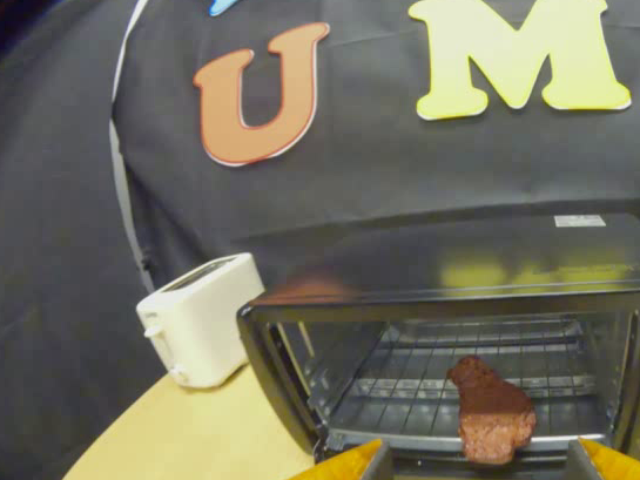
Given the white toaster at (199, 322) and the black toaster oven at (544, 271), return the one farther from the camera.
The white toaster is more distant.
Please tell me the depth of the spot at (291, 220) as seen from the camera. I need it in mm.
709 millimetres, roughly.
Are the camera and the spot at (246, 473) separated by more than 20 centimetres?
Yes.
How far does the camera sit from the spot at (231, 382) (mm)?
Maybe 531 millimetres.
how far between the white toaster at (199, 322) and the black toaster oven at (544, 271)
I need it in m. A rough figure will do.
The distance is about 0.46 metres.
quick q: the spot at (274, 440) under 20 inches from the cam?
Yes.
